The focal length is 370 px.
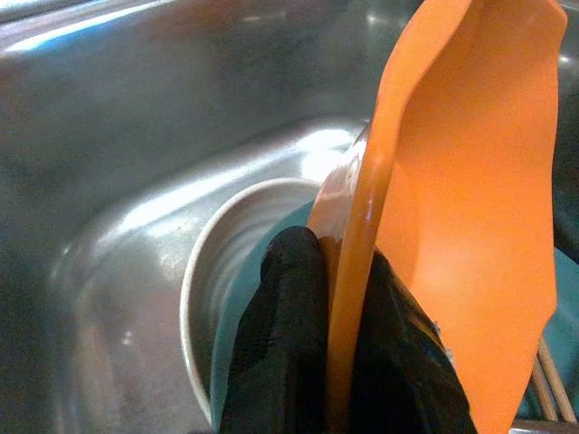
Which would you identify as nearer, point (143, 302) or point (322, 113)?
point (143, 302)

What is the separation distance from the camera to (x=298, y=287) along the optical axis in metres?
0.07

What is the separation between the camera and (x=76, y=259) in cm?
25.7

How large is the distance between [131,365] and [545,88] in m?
0.27

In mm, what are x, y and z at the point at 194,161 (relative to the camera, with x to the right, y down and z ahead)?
(-79, -45, 297)

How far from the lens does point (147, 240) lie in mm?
280

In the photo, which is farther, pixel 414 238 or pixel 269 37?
pixel 269 37

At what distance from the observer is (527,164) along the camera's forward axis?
17.9cm

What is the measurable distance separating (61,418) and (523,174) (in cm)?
28.2

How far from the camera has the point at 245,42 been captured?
26.0 cm

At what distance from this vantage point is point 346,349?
0.06m

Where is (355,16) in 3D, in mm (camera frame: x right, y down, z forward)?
(45, -145, 264)

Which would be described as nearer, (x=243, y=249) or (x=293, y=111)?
(x=243, y=249)

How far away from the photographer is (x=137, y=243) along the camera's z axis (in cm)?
27.8

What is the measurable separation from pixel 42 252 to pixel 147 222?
7.2cm

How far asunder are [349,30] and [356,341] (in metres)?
0.27

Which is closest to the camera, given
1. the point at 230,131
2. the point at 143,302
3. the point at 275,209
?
the point at 275,209

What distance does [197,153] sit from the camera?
0.29 m

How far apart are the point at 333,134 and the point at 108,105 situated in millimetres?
177

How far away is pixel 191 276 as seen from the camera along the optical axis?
0.602 ft

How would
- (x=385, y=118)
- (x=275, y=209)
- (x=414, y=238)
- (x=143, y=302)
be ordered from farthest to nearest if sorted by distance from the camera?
(x=143, y=302) > (x=275, y=209) > (x=414, y=238) > (x=385, y=118)

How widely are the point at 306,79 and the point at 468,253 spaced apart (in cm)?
18.6

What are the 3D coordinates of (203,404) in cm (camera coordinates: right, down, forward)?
(-3.8, 8.0, 15.5)
